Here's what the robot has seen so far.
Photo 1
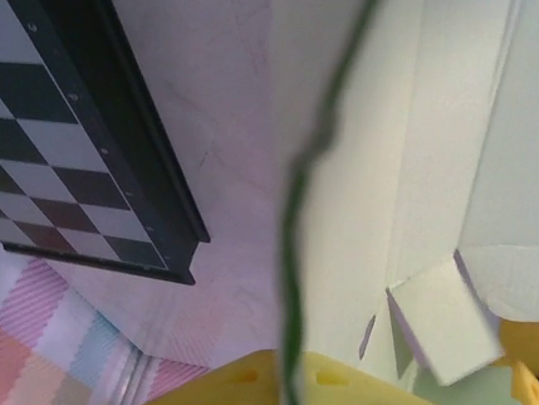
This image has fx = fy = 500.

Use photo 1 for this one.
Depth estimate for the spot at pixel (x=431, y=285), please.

approx. 208 mm

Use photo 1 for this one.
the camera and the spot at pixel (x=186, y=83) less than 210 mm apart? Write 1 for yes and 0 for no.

0

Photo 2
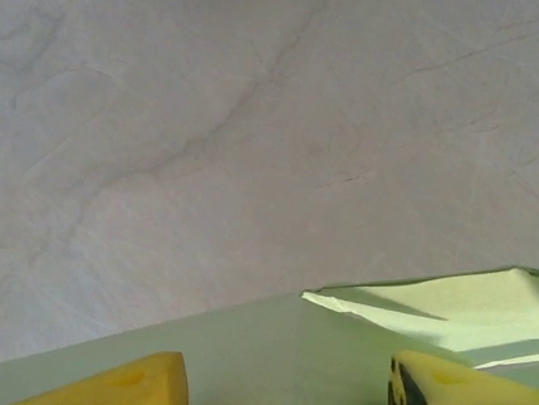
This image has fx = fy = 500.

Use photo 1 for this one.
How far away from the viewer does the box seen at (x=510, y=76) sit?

approx. 173 mm

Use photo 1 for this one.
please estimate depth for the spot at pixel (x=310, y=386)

approx. 76 mm

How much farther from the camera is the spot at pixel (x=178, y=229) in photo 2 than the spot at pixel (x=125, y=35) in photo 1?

81 mm

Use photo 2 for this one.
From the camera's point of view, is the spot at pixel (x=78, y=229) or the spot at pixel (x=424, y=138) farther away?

the spot at pixel (x=78, y=229)

